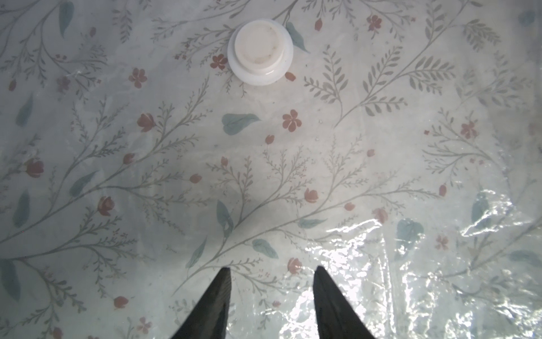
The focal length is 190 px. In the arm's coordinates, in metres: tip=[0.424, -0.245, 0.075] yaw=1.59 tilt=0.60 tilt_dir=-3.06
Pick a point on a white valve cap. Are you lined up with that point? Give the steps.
White valve cap: at (260, 52)
Spot straight below the gripper: (274, 245)
Offset right in the picture ≈ -0.010 m
Offset up in the picture ≈ 0.142 m
Picture right, in the arm's axes = (cos(yaw), sin(yaw)) = (cos(1.59), sin(1.59)) = (-0.019, 1.000)
Picture up, in the arm's axes = (-sin(yaw), cos(yaw)) = (-1.000, -0.019)
Move = offset right × picture right + offset up × picture up = -0.010 × (-0.019, 1.000) + 0.142 × (-1.000, -0.019) = (-0.142, -0.013) m
New position = tip + move = (0.424, -0.245) + (-0.142, -0.013) = (0.282, -0.258) m
Length of the move = √((-0.142)² + (-0.013)²) = 0.143 m
Lined up (within 0.02 m)? 0.143 ≥ 0.02, so no
